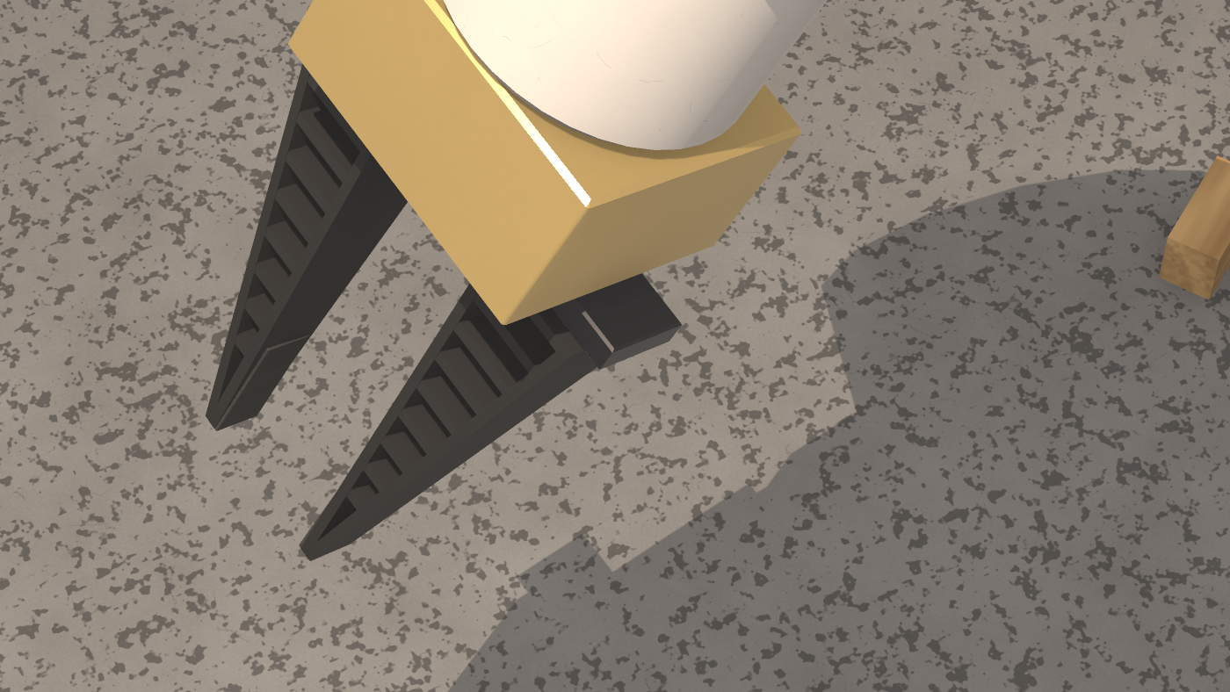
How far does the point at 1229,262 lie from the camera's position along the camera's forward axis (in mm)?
1073

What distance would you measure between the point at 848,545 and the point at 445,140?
0.51 m

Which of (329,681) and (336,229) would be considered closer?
(336,229)

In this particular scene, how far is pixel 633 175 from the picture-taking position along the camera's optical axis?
518 millimetres

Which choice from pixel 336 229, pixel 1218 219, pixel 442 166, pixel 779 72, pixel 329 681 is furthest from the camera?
pixel 779 72

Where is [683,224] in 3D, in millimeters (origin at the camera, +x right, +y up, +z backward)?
(12, 21, -547)

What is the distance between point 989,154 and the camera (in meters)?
1.10

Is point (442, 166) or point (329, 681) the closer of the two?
point (442, 166)

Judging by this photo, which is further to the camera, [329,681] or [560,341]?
[329,681]

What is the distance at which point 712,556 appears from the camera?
101.5 cm

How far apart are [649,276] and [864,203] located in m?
0.08

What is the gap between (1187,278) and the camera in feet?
3.50

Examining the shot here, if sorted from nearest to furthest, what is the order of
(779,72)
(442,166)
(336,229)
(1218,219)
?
(442,166), (336,229), (1218,219), (779,72)

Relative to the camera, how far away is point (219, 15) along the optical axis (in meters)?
1.15

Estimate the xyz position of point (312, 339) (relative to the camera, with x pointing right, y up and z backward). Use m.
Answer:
(-0.103, 0.002, -1.065)

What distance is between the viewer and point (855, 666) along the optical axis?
0.99m

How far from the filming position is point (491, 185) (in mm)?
523

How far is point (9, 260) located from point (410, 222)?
140 millimetres

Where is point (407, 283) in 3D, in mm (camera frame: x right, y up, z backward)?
(-72, 22, -1078)

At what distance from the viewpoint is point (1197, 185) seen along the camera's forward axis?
3.596ft

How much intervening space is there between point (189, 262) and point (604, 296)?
1.823 ft

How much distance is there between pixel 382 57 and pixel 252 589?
0.50m

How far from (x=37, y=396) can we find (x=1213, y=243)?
0.40m
